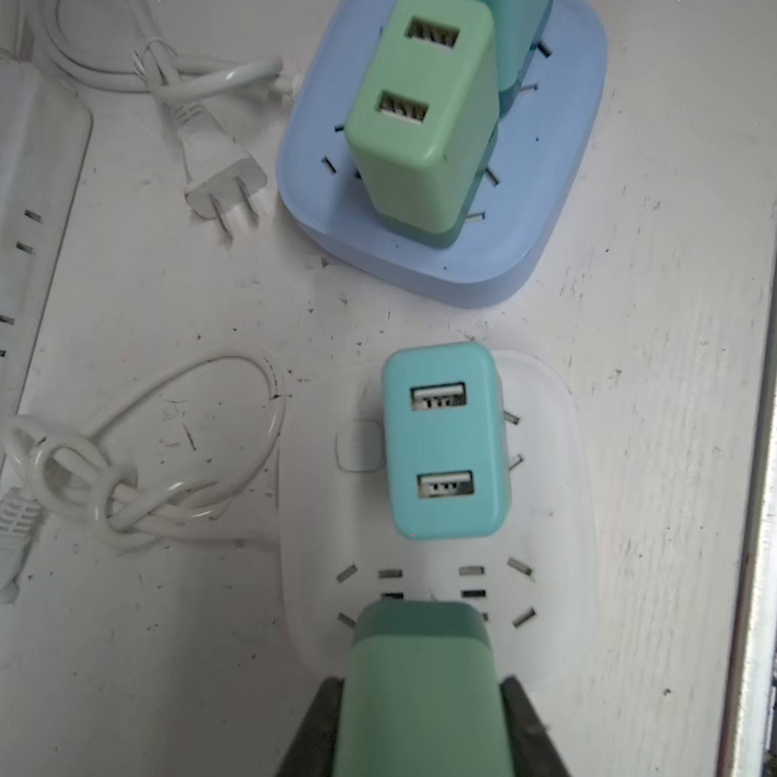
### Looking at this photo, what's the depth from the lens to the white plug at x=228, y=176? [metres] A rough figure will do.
0.19 metres.

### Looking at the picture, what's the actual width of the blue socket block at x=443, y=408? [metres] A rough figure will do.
0.03 metres.

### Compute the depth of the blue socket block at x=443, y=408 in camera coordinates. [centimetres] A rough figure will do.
11 centimetres.

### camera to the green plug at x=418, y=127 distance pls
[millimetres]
114 millimetres.

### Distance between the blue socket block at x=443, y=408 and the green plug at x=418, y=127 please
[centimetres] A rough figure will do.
6 centimetres.

